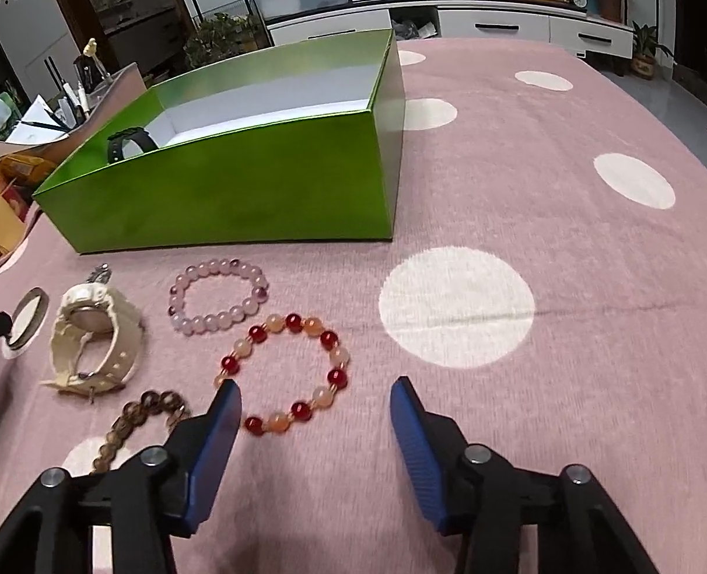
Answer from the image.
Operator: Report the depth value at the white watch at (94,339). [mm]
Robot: 182 mm
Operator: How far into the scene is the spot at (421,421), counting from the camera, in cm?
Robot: 9 cm
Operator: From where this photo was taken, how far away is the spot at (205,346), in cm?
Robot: 17 cm
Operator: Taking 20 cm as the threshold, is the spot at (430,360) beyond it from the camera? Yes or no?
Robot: no
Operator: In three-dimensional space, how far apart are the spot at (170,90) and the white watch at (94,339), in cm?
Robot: 30 cm
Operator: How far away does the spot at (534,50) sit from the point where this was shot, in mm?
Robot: 398 mm
